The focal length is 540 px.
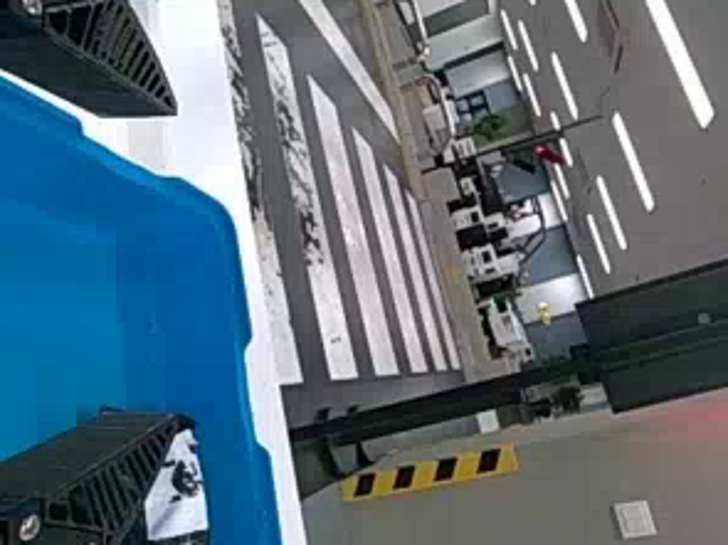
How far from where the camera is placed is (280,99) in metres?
3.238

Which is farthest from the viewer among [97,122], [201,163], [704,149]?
[704,149]

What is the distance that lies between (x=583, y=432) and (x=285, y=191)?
72.51 inches

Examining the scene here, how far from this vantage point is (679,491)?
2.015 m

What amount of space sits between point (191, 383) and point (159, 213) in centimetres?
13.5

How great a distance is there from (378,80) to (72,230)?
7.296 metres

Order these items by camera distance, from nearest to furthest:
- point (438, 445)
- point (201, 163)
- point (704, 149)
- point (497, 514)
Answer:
point (201, 163) < point (497, 514) < point (438, 445) < point (704, 149)

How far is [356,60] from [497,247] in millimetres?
5270

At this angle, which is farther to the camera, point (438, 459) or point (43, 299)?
point (438, 459)

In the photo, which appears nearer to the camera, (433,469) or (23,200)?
(23,200)

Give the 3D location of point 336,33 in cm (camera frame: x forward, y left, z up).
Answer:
(539.3, 27.7, 244.1)

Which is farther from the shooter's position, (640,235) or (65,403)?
(640,235)

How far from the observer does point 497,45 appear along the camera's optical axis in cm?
875.5

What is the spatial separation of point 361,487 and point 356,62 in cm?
486.5

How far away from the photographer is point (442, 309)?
6518mm

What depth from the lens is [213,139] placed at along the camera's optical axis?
642 mm

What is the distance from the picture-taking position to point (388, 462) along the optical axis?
2.655m

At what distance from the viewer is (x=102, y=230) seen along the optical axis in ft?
1.353

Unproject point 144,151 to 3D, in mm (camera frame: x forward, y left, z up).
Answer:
(503, 207, 114)

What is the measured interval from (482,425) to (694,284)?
18.391 ft

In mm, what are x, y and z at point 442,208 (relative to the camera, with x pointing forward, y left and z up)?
(8008, -1182, 966)

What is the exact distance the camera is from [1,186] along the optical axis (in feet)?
1.084

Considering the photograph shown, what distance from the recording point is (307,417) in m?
2.365
